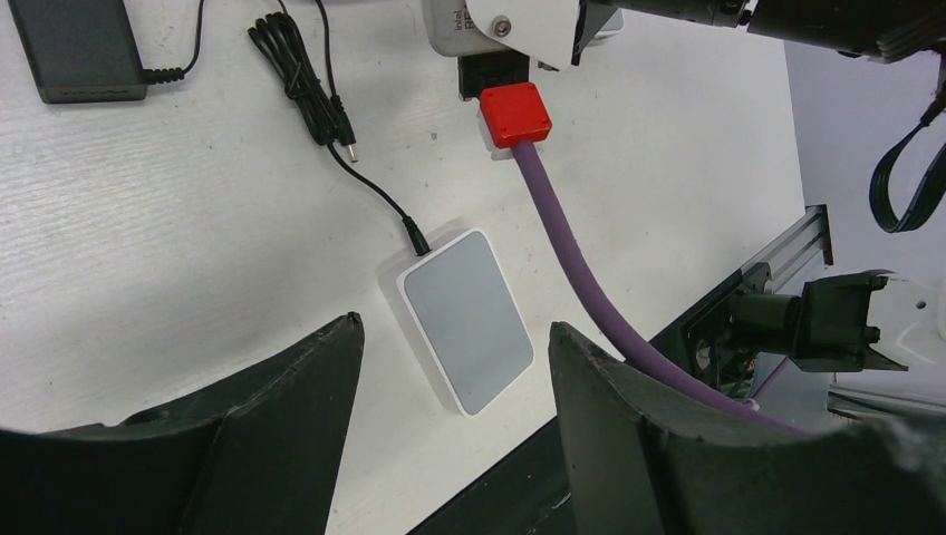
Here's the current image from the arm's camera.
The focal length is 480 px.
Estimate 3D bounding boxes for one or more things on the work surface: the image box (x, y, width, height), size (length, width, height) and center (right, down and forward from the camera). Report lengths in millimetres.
- white rectangular box: [383, 228, 151, 188]; [98, 66, 21]; [-7, 33, 301] mm

